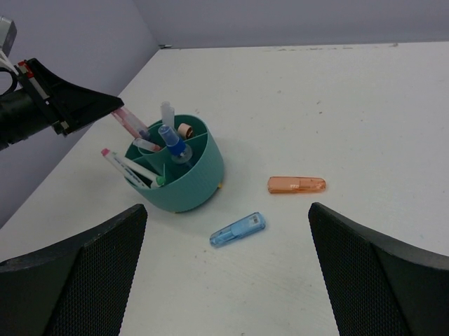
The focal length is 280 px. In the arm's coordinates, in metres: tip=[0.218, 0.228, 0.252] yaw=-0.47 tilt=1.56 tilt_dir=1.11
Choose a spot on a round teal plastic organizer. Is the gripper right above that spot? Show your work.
Round teal plastic organizer: pixel (189, 188)
Where the gripper would land: (296, 306)
Error right in the picture ≈ -0.119 m
Error up in the picture ≈ 0.151 m
Picture right, in the arm's axes = (cos(yaw), sin(yaw)) = (cos(-0.47), sin(-0.47)) = (0.892, -0.453)
Picture up, in the arm's axes = (-sin(yaw), cos(yaw)) = (0.453, 0.892)
Move = error right · picture right + error up · picture up = -0.119 · (0.892, -0.453) + 0.151 · (0.453, 0.892) = (-0.038, 0.189) m
New position = tip + move = (0.218, 0.228) + (-0.038, 0.189) = (0.180, 0.417) m
Length of the move = √((-0.038)² + 0.189²) = 0.193 m
Lined up (within 0.02 m)? 0.193 ≥ 0.02, so no
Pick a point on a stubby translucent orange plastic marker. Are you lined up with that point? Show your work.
Stubby translucent orange plastic marker: pixel (279, 185)
Where the gripper would land: (296, 306)
Error right in the picture ≈ 0.002 m
Error up in the picture ≈ 0.167 m
Picture right, in the arm's axes = (cos(yaw), sin(yaw)) = (cos(-0.47), sin(-0.47)) = (0.892, -0.453)
Picture up, in the arm's axes = (-sin(yaw), cos(yaw)) = (0.453, 0.892)
Move = error right · picture right + error up · picture up = 0.002 · (0.892, -0.453) + 0.167 · (0.453, 0.892) = (0.077, 0.148) m
New position = tip + move = (0.218, 0.228) + (0.077, 0.148) = (0.295, 0.376) m
Length of the move = √(0.077² + 0.148²) = 0.167 m
Lined up (within 0.02 m)? 0.167 ≥ 0.02, so no
